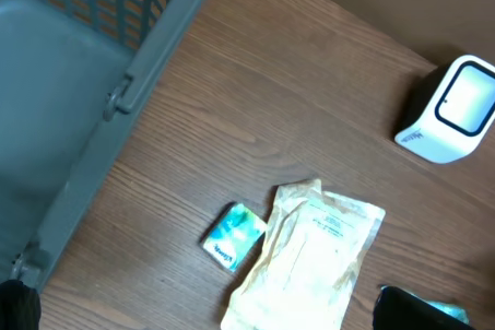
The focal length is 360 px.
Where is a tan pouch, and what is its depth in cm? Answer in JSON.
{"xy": [305, 269], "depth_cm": 43.9}
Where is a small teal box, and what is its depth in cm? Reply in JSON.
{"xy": [233, 238], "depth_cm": 43.7}
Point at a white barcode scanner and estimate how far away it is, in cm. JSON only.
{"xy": [458, 104], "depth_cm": 46.0}
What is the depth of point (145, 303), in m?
0.442
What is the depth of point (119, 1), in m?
0.359
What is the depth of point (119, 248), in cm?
44.6
